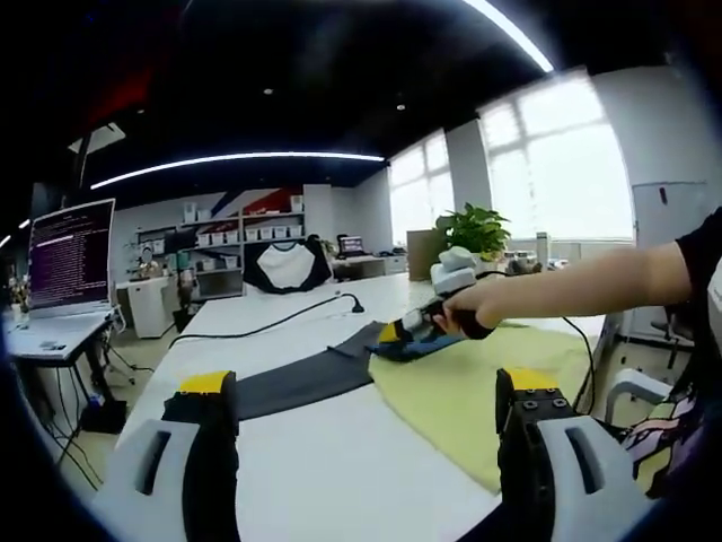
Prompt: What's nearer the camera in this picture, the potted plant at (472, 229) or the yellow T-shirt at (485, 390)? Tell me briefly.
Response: the yellow T-shirt

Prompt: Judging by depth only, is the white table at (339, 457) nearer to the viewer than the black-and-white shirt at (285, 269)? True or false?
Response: true

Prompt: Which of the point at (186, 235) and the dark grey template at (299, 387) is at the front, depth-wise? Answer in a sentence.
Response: The closer one is the dark grey template at (299, 387).

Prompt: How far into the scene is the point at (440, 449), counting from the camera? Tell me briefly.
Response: About 0.171 m from the camera.

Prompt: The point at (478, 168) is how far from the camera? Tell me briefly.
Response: 2.611 m from the camera.

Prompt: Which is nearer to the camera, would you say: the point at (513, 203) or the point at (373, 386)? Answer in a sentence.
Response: The point at (373, 386) is closer to the camera.

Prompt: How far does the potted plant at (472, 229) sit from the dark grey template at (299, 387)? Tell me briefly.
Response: ~0.978 m

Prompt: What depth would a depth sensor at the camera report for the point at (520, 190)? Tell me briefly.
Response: 2.178 m from the camera.

